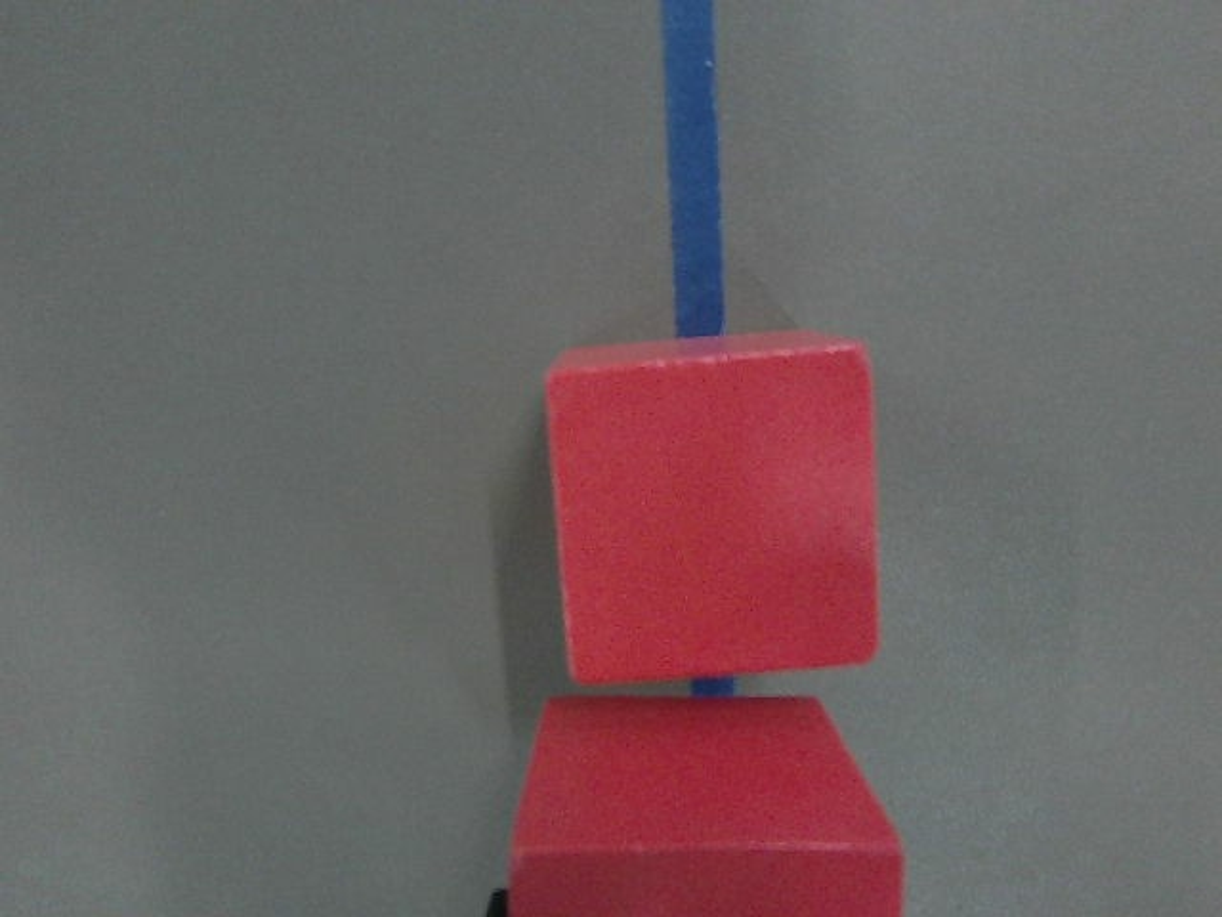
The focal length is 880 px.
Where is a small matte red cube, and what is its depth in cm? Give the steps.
Pixel: (705, 810)
Edge pixels: (520, 806), (881, 806)
Span in the image = 881 - 520 = 361 px
True span ≈ 5.0 cm
Depth = focal length × true span / span in the image = 880 × 5.0 / 361 = 12.2 cm
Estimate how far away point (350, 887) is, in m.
0.203
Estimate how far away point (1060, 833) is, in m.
0.197
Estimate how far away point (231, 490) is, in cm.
18.6
